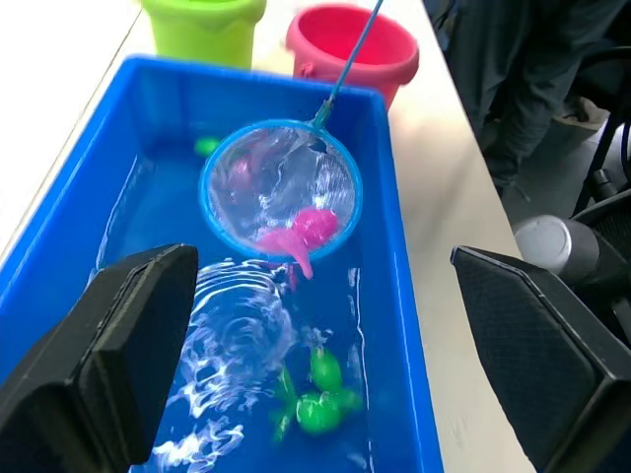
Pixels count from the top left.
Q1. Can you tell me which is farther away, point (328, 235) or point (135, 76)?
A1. Point (135, 76)

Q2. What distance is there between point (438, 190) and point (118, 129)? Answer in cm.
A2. About 25.8cm

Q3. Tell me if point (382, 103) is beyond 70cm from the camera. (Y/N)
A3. N

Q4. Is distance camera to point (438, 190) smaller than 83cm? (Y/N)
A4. Y

